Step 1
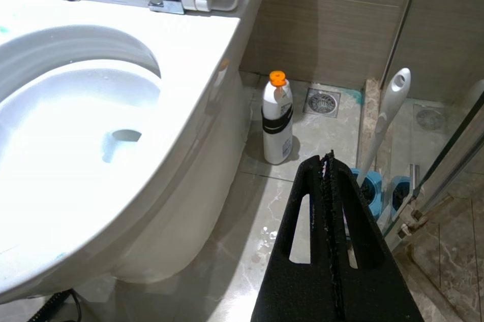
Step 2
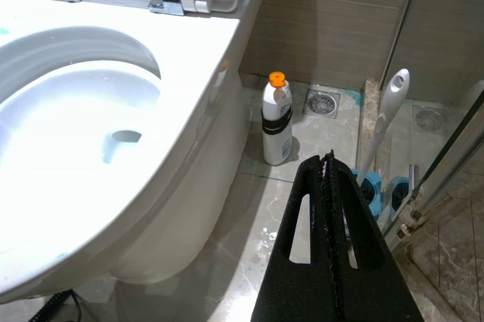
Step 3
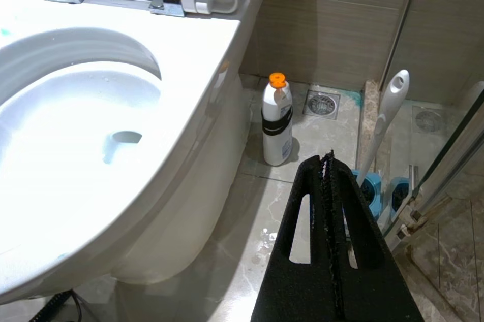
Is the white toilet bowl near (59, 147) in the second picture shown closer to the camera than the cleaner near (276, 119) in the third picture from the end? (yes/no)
Yes.
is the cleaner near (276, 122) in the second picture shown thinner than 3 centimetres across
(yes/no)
No.
